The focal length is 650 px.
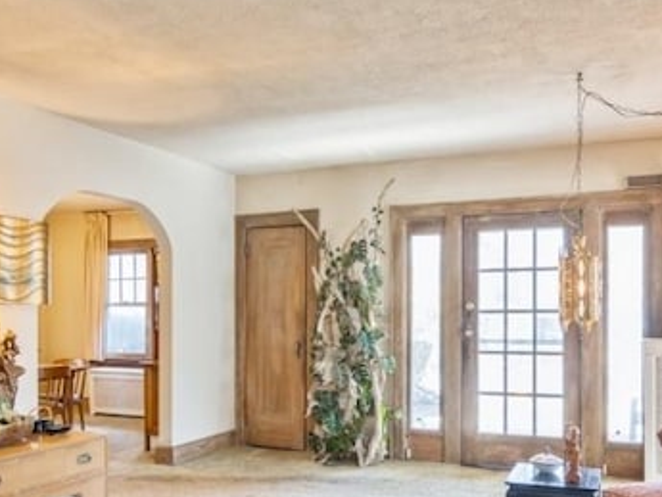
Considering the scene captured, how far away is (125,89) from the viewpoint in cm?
394

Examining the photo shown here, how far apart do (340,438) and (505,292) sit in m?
1.82

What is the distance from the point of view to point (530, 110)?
4.23 meters

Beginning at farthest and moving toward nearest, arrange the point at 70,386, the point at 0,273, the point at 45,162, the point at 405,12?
1. the point at 70,386
2. the point at 45,162
3. the point at 0,273
4. the point at 405,12

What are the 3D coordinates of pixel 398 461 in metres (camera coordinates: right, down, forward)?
(0.57, 1.82, 5.40)

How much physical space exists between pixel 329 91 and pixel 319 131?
2.89ft

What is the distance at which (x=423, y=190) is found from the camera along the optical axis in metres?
5.60

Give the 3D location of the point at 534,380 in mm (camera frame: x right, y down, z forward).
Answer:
(1635, 1065, 5087)

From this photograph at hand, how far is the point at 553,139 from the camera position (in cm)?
491

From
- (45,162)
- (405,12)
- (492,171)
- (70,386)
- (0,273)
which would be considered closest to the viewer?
(405,12)

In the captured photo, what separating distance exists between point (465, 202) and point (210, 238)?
2308 mm

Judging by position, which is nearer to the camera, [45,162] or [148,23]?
[148,23]

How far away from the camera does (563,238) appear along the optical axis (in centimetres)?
510

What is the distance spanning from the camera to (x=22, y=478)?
3.40 m

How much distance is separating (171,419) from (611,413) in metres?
3.52

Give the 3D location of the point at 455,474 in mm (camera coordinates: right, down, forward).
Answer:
(978, 1776, 4935)

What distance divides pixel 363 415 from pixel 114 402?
400 cm

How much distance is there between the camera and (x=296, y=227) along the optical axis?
241 inches

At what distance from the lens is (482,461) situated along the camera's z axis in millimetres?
5169

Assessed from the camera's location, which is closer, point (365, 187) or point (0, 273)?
point (0, 273)

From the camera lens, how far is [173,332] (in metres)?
5.48

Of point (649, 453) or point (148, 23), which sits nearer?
point (148, 23)

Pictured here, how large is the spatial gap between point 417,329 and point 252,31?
125 inches
